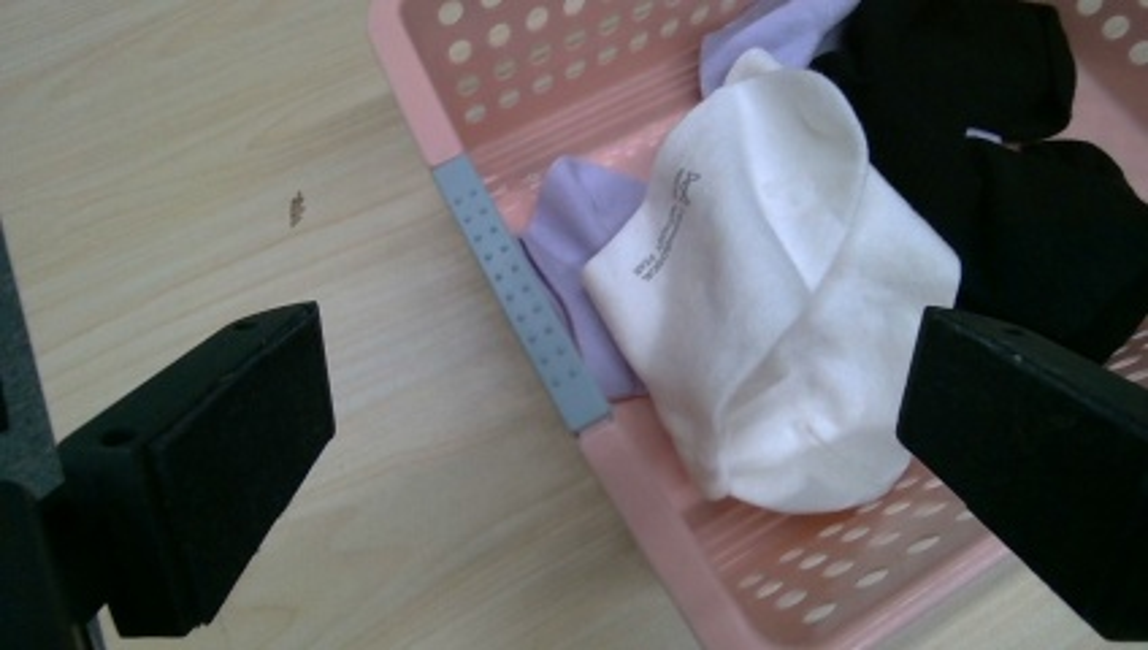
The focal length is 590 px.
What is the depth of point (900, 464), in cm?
18.4
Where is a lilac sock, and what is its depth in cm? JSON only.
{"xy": [578, 226], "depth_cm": 22.6}
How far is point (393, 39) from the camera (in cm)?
16.7
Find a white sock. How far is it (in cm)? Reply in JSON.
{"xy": [781, 307], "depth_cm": 17.1}
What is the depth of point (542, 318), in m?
0.14
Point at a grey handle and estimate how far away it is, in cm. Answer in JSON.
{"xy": [521, 291], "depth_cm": 14.2}
